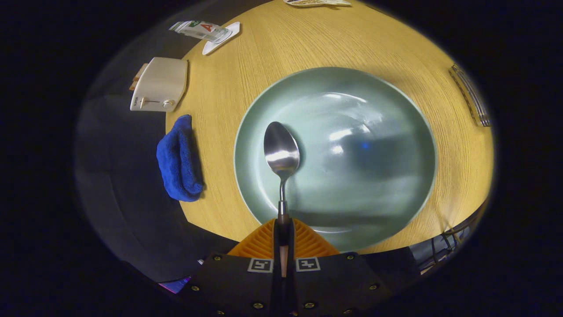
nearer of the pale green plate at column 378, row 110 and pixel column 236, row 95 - the pale green plate at column 378, row 110
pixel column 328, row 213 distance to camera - 0.13 m
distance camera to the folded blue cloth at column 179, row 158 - 0.21 m
